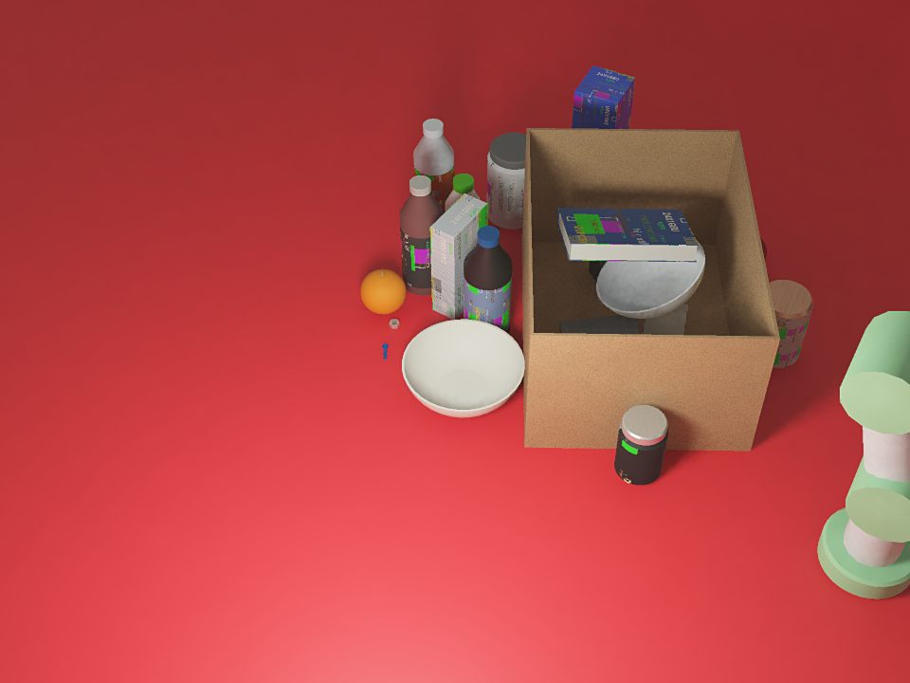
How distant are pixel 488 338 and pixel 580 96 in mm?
403

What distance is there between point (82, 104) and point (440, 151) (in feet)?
2.32

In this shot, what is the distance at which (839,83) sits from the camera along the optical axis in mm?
2256

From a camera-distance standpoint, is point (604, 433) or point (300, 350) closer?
point (604, 433)

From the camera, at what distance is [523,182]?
193.1 centimetres

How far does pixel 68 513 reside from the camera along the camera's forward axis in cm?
165.0

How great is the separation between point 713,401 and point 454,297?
0.41 metres

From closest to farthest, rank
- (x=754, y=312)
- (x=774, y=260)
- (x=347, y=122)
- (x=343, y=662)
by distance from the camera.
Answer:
1. (x=343, y=662)
2. (x=754, y=312)
3. (x=774, y=260)
4. (x=347, y=122)

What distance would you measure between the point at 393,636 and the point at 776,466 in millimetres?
555

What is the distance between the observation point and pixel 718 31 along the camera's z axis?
2.36m

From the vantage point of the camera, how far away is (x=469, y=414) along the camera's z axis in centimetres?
169.8

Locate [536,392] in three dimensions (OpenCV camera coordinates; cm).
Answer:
(10.4, 6.4, 163.3)

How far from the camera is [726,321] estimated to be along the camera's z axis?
6.125 feet

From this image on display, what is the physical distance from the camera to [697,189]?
6.217 ft

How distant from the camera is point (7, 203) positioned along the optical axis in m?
2.06

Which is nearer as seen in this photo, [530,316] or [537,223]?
[530,316]

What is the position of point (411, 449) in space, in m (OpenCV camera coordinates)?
(-0.058, 0.143, 1.717)

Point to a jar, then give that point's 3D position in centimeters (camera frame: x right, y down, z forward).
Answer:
(641, 445), at (23.3, 13.0, 161.2)
